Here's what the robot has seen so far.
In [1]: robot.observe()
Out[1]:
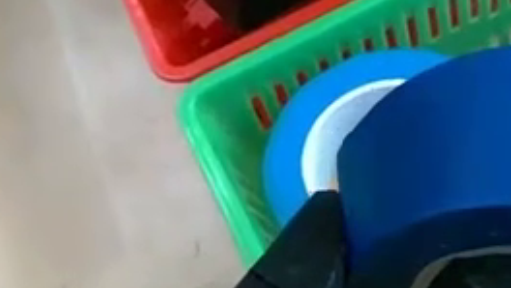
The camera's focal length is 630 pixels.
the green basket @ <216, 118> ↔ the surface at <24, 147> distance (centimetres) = 10.9
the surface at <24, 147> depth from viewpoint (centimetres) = 24.4
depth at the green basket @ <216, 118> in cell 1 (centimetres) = 16.6
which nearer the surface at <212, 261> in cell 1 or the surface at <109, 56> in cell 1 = surface at <212, 261> in cell 1
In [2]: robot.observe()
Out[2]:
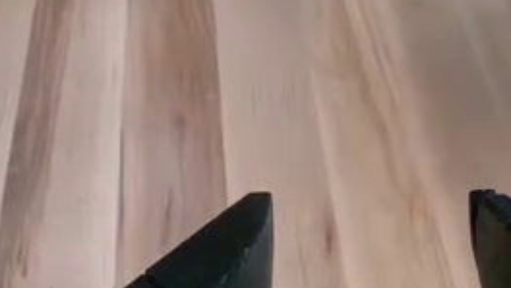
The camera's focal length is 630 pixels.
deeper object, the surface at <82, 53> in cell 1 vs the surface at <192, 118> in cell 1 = surface at <82, 53> in cell 1
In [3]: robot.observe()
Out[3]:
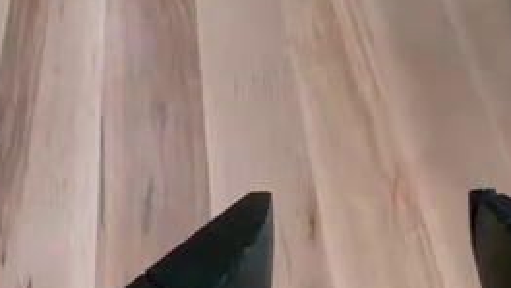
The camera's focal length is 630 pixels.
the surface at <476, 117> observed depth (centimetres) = 29.3
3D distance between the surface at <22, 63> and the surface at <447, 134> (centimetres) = 19.6
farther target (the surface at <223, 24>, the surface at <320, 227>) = surface at <223, 24>
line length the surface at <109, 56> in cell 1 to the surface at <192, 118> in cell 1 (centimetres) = 11.1
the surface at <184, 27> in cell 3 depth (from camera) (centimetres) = 31.1
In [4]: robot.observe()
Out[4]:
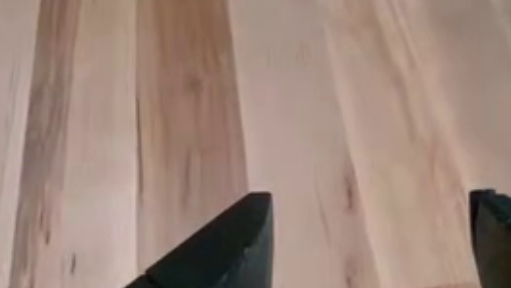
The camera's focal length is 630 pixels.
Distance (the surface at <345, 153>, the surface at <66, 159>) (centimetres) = 11.3
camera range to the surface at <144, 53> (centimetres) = 29.1
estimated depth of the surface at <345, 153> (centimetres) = 26.5
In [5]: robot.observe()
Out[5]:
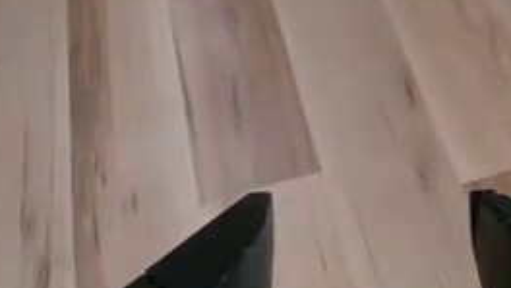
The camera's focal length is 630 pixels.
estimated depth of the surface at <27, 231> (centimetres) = 23.0
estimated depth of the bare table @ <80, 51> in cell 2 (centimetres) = 30.6
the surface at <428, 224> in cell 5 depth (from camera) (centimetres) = 20.4
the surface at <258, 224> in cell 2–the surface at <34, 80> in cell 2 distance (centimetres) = 22.9
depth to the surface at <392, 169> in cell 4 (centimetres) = 26.1
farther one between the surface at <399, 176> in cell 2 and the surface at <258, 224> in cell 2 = surface at <399, 176> in cell 2
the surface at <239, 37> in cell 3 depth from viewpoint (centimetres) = 31.0
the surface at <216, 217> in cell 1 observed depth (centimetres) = 20.9
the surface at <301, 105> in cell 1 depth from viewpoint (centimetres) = 15.9
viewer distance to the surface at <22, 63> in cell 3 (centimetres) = 29.2
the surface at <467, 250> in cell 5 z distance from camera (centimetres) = 19.7
